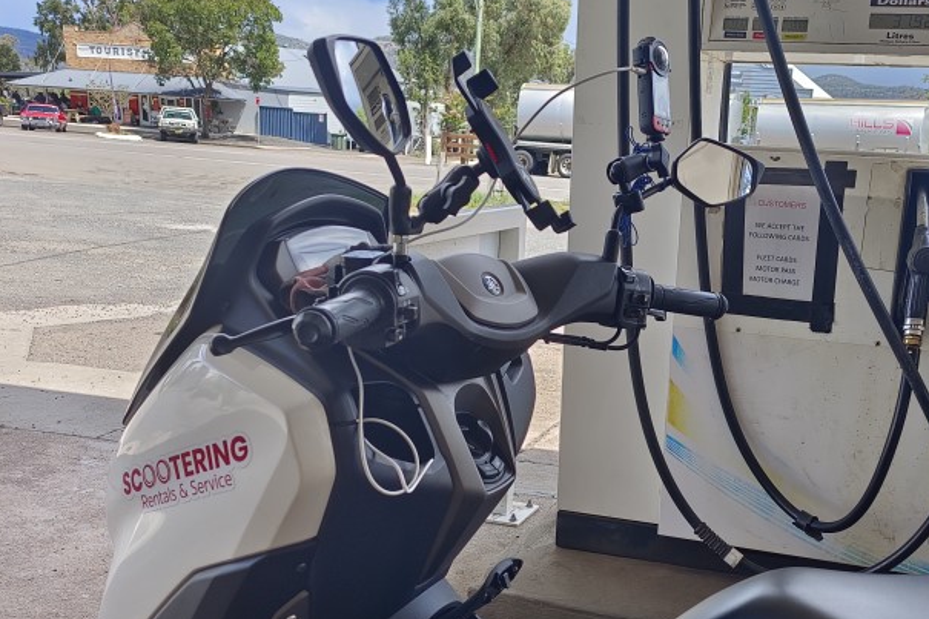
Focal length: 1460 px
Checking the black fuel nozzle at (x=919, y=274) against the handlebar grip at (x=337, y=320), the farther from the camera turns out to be the black fuel nozzle.
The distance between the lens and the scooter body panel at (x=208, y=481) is 178 cm.
